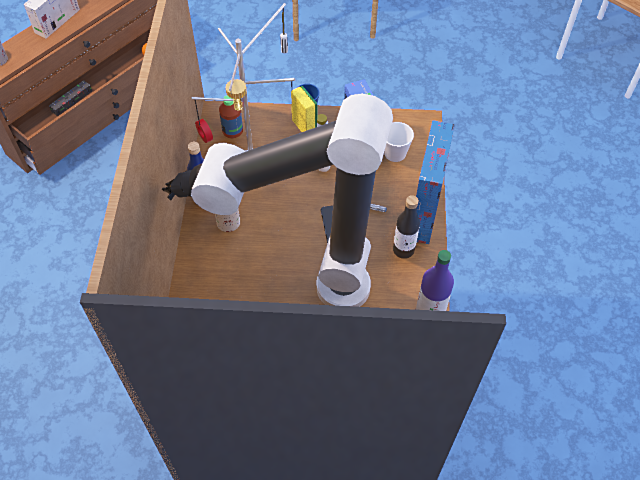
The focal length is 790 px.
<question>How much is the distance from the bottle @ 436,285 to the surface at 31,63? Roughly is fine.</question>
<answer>7ft</answer>
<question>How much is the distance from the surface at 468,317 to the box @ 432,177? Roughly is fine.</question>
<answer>2ft</answer>
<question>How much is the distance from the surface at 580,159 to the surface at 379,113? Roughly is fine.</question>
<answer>7ft</answer>
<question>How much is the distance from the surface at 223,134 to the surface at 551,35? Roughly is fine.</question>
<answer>7ft</answer>
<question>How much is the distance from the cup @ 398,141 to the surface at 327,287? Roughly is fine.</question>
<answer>2ft</answer>
